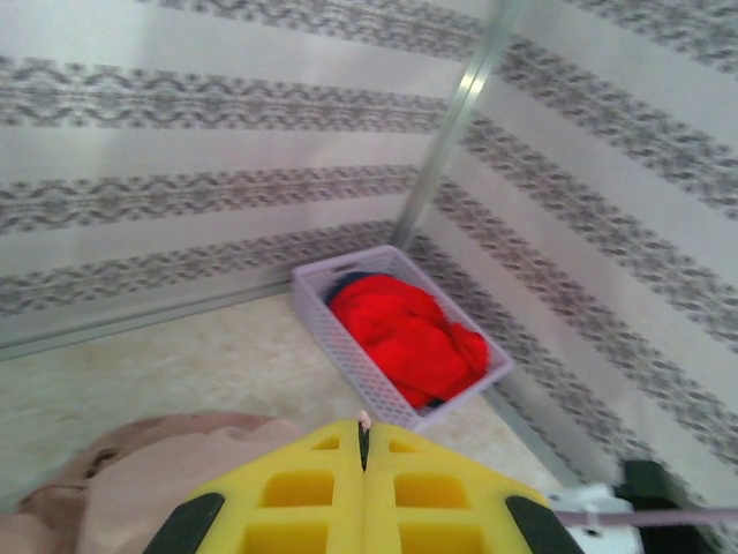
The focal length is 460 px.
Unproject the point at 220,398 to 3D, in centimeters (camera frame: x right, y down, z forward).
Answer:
(-20.0, 16.8, 64.5)

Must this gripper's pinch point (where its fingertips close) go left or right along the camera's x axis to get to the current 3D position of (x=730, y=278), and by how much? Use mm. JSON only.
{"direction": "right", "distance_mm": 481}

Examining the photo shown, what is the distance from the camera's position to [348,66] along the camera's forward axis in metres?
0.646

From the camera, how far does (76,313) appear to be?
0.650 metres

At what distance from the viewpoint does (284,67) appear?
1.930 ft

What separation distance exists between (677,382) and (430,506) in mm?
744

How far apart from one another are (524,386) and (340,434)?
2.786 ft

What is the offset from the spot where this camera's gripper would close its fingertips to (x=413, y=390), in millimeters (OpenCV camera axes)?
(82, 140, 626)

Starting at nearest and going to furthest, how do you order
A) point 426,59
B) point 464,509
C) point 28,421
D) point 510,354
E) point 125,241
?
1. point 464,509
2. point 28,421
3. point 125,241
4. point 426,59
5. point 510,354

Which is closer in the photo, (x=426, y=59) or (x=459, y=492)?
(x=459, y=492)

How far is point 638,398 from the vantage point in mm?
703

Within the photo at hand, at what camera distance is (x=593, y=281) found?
721mm

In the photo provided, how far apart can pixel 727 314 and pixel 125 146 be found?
2.607ft

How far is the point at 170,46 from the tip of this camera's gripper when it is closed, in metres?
0.535

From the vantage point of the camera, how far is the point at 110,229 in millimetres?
593

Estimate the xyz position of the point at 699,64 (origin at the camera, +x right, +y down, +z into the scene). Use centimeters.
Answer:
(42.7, -27.3, 56.6)

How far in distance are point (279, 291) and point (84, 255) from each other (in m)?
0.340

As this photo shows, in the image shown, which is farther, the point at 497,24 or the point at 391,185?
the point at 391,185

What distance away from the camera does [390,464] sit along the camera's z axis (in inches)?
2.86

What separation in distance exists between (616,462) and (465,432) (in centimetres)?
26.0

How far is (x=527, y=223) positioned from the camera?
78.8 cm

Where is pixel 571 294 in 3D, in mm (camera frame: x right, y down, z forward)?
(350, 23, 753)

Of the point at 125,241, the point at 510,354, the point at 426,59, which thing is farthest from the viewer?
the point at 510,354

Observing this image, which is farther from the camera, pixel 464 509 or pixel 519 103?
pixel 519 103

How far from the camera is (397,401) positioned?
0.655m

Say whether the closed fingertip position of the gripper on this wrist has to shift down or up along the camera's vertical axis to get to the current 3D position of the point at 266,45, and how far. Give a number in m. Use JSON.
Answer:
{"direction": "up", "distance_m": 0.324}

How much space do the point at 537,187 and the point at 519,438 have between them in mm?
426
